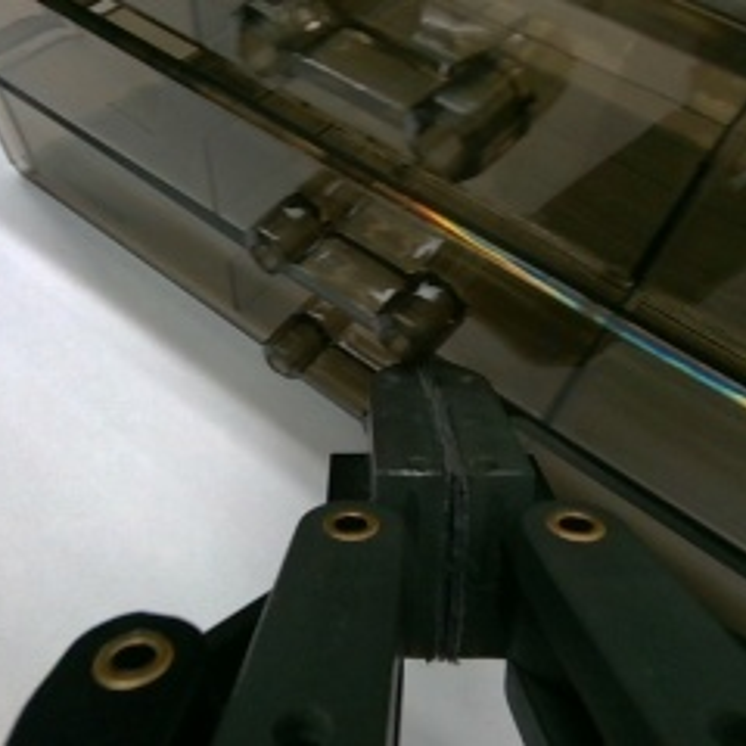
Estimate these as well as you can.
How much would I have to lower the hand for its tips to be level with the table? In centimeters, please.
about 3.6 cm
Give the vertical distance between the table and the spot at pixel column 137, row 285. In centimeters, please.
about 0.0 cm
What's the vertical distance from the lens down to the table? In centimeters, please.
about 13.4 cm
